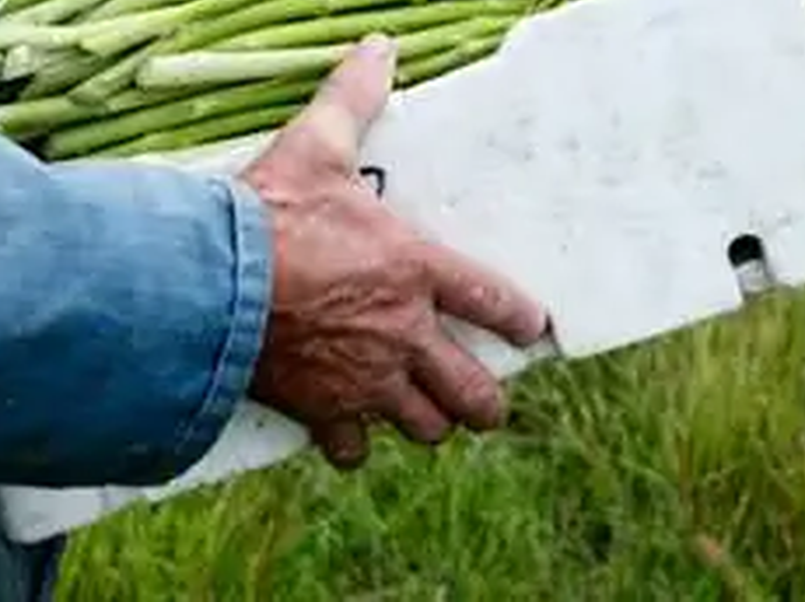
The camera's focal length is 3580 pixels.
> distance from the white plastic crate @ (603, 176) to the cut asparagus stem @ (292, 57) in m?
about 0.15 metres
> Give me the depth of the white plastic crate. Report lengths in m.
about 1.54 metres
